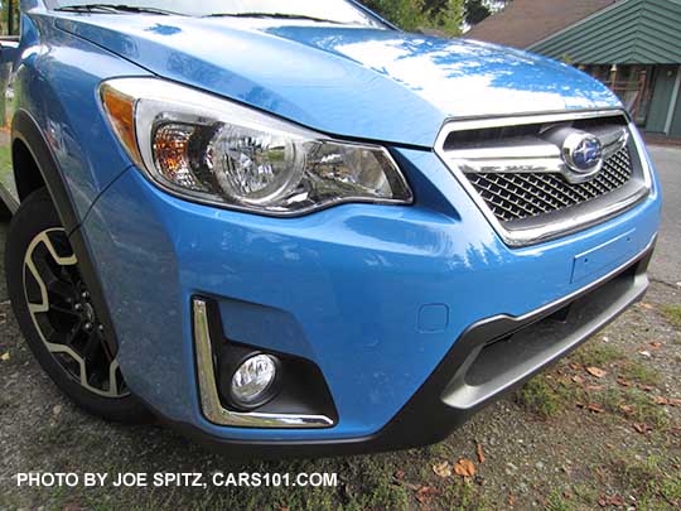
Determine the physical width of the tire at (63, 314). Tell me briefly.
To fit around the tire at (63, 314), the fingers should spread 0.18 meters.
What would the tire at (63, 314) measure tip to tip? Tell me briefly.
The object referred to as the tire at (63, 314) is roughly 0.59 meters long.
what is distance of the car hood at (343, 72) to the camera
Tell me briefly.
The camera is separated from the car hood at (343, 72) by 1.60 meters.
